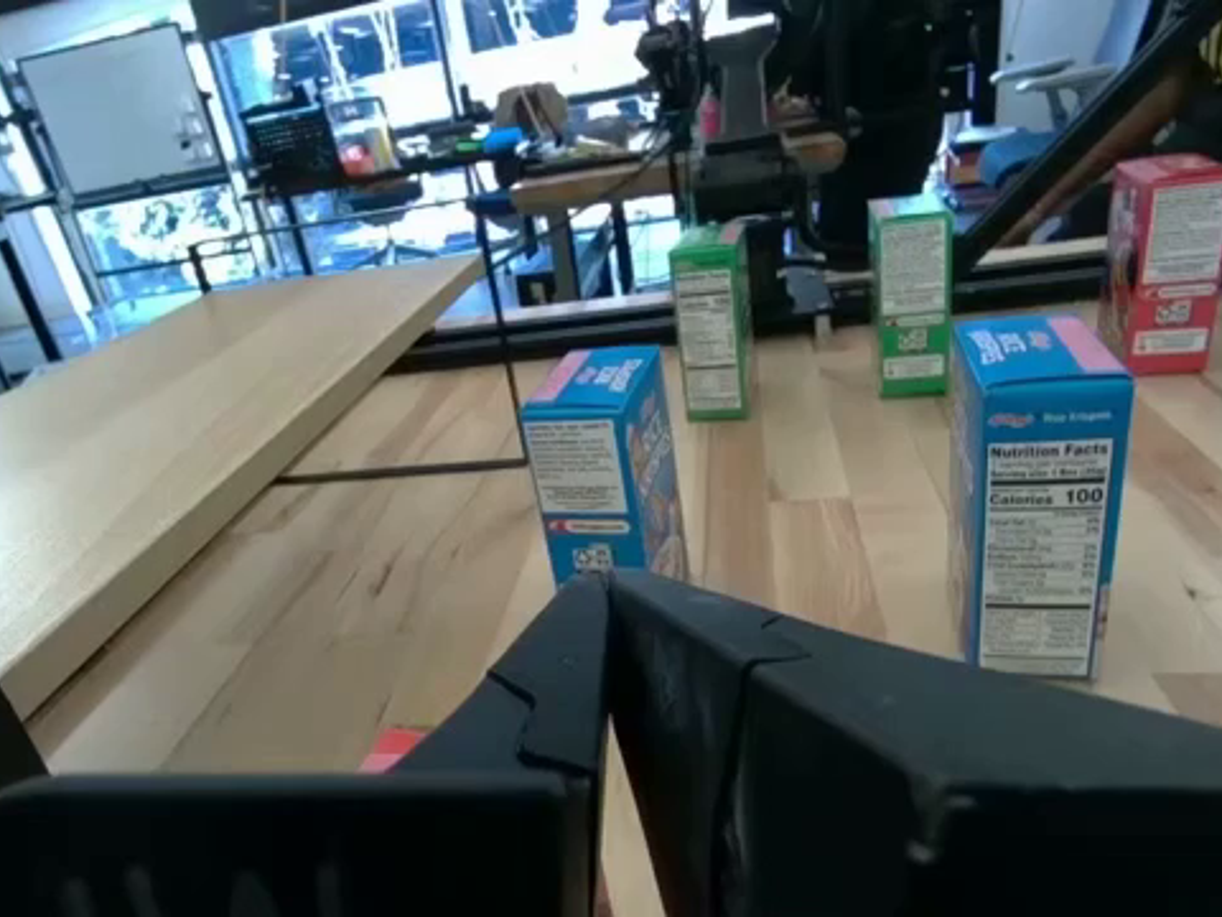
The span of the green box located at (910, 220) along its longest direction is 12.6 cm.
Measured in 3D, the distance from the red box located at (1174, 194) to the green box located at (910, 220) is 14.2 cm.
